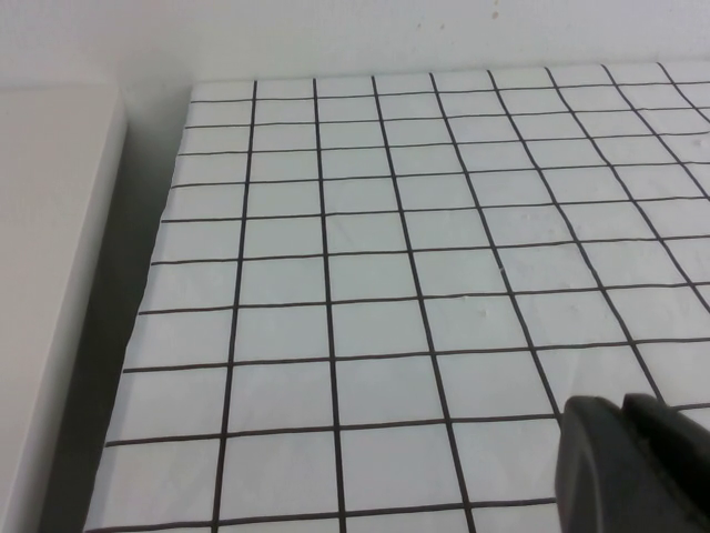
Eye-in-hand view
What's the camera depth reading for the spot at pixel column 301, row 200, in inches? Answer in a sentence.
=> Its depth is about 17.7 inches.
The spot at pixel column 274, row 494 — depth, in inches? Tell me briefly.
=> Looks like 11.2 inches.
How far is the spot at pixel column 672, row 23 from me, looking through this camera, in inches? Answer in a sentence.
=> The depth is 22.9 inches.
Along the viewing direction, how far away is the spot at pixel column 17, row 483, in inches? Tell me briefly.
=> Roughly 11.6 inches from the viewpoint.
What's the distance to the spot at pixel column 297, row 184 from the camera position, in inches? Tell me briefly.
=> Roughly 18.3 inches.
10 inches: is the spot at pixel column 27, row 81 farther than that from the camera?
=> yes
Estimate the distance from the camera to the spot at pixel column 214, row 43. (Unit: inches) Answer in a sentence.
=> I'd say 21.8 inches.
